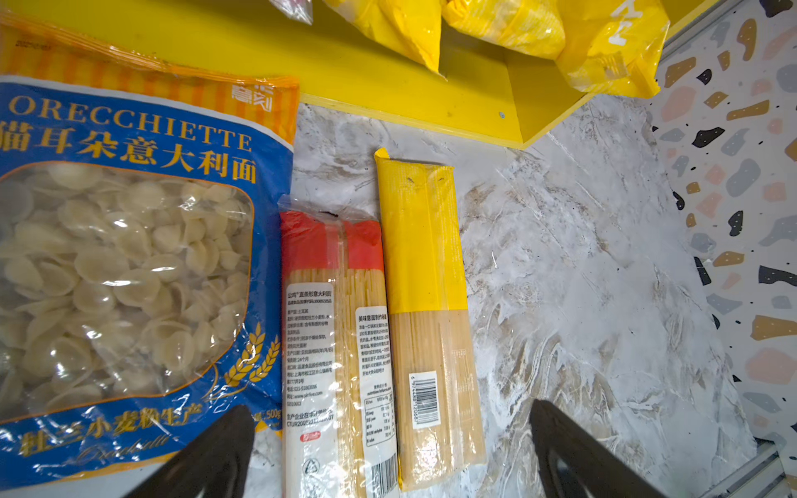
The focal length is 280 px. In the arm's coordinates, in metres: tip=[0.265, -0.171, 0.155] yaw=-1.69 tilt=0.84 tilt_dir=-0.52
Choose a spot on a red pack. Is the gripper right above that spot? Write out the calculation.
Red pack: pixel (333, 301)
Where the gripper would land: (325, 388)
Error right in the image ≈ 0.002 m
Error up in the image ≈ 0.056 m
Image right, in the arm's axes = (cos(yaw), sin(yaw)) = (cos(-1.69), sin(-1.69)) = (-0.119, -0.993)
Image up, in the arm's axes = (-sin(yaw), cos(yaw)) = (0.993, -0.119)
Move = error right × image right + error up × image up = 0.002 × (-0.119, -0.993) + 0.056 × (0.993, -0.119) = (0.055, -0.009) m
Target = tip + move = (0.265, -0.171) + (0.055, -0.009) = (0.320, -0.180) m
Length of the move = √(0.055² + (-0.009)²) = 0.056 m
Lined up (within 0.02 m)? 0.056 ≥ 0.02, so no
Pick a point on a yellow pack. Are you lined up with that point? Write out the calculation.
Yellow pack: pixel (424, 258)
Where the gripper would land: (325, 388)
Error right in the image ≈ 0.084 m
Error up in the image ≈ 0.098 m
Image right, in the arm's axes = (cos(yaw), sin(yaw)) = (cos(-1.69), sin(-1.69)) = (-0.119, -0.993)
Image up, in the arm's axes = (-sin(yaw), cos(yaw)) = (0.993, -0.119)
Move = error right × image right + error up × image up = 0.084 × (-0.119, -0.993) + 0.098 × (0.993, -0.119) = (0.087, -0.095) m
Target = tip + move = (0.265, -0.171) + (0.087, -0.095) = (0.352, -0.266) m
Length of the move = √(0.087² + (-0.095)²) = 0.129 m
Lined up (within 0.02 m)? 0.129 ≥ 0.02, so no
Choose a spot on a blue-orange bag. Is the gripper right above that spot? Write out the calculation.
Blue-orange bag: pixel (129, 258)
Where the gripper would land: (325, 388)
Error right in the image ≈ -0.118 m
Error up in the image ≈ 0.072 m
Image right, in the arm's axes = (cos(yaw), sin(yaw)) = (cos(-1.69), sin(-1.69)) = (-0.119, -0.993)
Image up, in the arm's axes = (-sin(yaw), cos(yaw)) = (0.993, -0.119)
Move = error right × image right + error up × image up = -0.118 × (-0.119, -0.993) + 0.072 × (0.993, -0.119) = (0.086, 0.109) m
Target = tip + move = (0.265, -0.171) + (0.086, 0.109) = (0.351, -0.062) m
Length of the move = √(0.086² + 0.109²) = 0.139 m
Lined up (within 0.02 m)? 0.139 ≥ 0.02, so no
